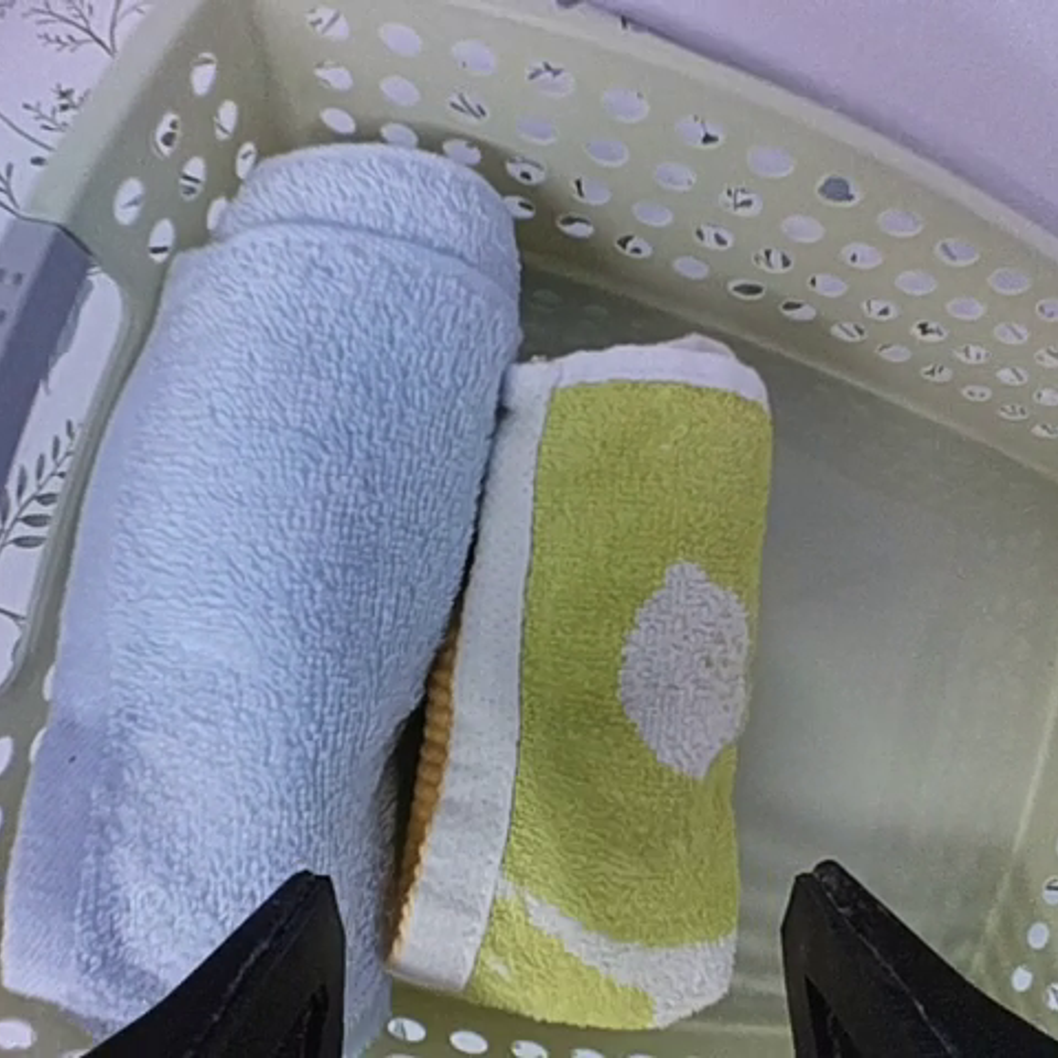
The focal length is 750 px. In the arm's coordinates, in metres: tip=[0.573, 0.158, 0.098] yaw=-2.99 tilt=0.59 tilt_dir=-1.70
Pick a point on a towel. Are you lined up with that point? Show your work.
Towel: pixel (567, 871)
Going straight down, the gripper lands at: (533, 847)
Offset right in the image ~ 0.006 m
Offset up in the image ~ -0.004 m
Image right, in the arm's axes = (cos(yaw), sin(yaw)) = (cos(-2.99), sin(-2.99)) = (-0.989, -0.151)
Image up, in the arm's axes = (-sin(yaw), cos(yaw)) = (0.151, -0.989)
Move = offset right * image right + offset up * image up = 0.006 * (-0.989, -0.151) + (-0.004) * (0.151, -0.989) = (-0.007, 0.003) m
New position = tip + move = (0.573, 0.158) + (-0.007, 0.003) = (0.566, 0.161) m
Distance to move = sqrt((-0.007)**2 + 0.003**2) = 0.008 m
Lined up (within 0.02 m)? 0.008 < 0.02, so yes
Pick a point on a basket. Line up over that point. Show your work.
Basket: pixel (1015, 457)
Going straight down, the gripper lands at: (533, 847)
Offset right in the image ~ 0.165 m
Offset up in the image ~ 0.084 m
Image right, in the arm's axes = (cos(yaw), sin(yaw)) = (cos(-2.99), sin(-2.99)) = (-0.989, -0.151)
Image up, in the arm's axes = (-sin(yaw), cos(yaw)) = (0.151, -0.989)
Move = offset right * image right + offset up * image up = 0.165 * (-0.989, -0.151) + 0.084 * (0.151, -0.989) = (-0.151, -0.108) m
New position = tip + move = (0.573, 0.158) + (-0.151, -0.108) = (0.422, 0.050) m
Distance to move = sqrt((-0.151)**2 + (-0.108)**2) = 0.186 m
Already lined up (within 0.02 m)? 0.186 >= 0.02, so no
